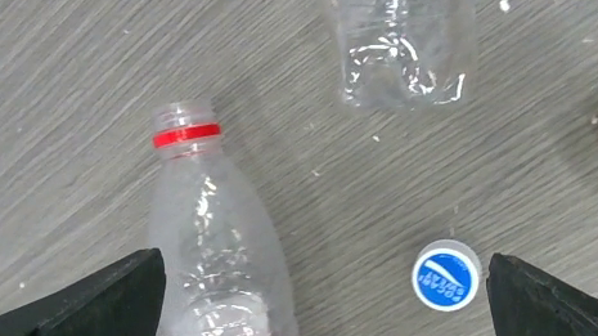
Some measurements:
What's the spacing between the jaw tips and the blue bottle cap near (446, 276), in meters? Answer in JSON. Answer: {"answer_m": 0.113}
